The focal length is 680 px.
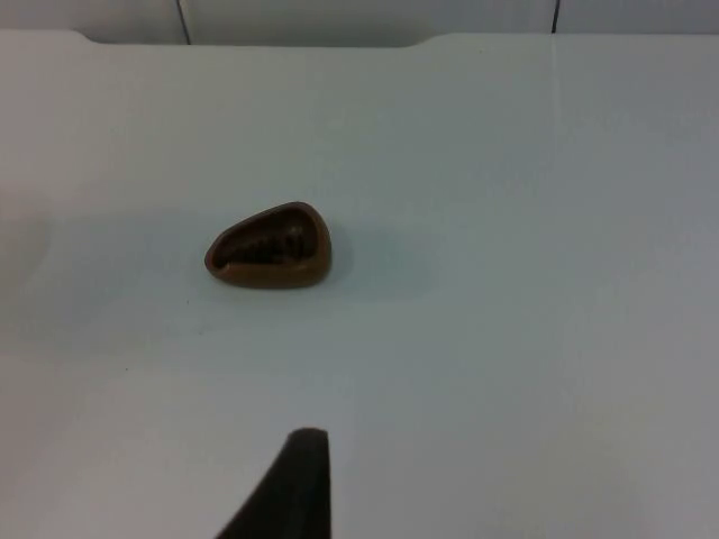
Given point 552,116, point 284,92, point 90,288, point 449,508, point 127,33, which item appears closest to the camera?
point 449,508

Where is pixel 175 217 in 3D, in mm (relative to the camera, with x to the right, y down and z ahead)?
(-150, -59, 566)

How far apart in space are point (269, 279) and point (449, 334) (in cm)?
13.6

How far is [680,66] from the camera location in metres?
0.660

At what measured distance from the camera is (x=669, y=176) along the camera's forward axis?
1.838ft

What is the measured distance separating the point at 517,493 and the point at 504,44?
0.484 m

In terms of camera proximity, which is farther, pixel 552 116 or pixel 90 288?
pixel 552 116

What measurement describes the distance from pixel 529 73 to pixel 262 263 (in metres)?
0.342

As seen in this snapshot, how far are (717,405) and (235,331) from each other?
12.42 inches

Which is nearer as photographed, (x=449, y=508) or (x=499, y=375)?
(x=449, y=508)

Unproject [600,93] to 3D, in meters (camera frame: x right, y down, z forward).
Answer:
(0.224, -0.181, 0.639)

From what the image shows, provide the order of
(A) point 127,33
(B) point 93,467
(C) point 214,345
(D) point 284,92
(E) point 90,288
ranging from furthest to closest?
(A) point 127,33
(D) point 284,92
(E) point 90,288
(C) point 214,345
(B) point 93,467

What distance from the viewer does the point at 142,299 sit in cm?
51.0

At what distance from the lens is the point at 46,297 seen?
1.697 ft

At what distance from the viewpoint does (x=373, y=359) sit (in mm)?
462

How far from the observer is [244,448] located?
0.425 metres

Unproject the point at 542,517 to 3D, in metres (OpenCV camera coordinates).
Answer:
(0.103, 0.128, 0.386)

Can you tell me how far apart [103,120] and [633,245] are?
1.602 feet

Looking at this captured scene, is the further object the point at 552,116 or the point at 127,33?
the point at 127,33

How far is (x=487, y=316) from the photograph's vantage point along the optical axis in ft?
1.572

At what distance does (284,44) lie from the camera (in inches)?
29.70

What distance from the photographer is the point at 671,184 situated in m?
0.554

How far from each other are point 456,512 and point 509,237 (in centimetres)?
22.4
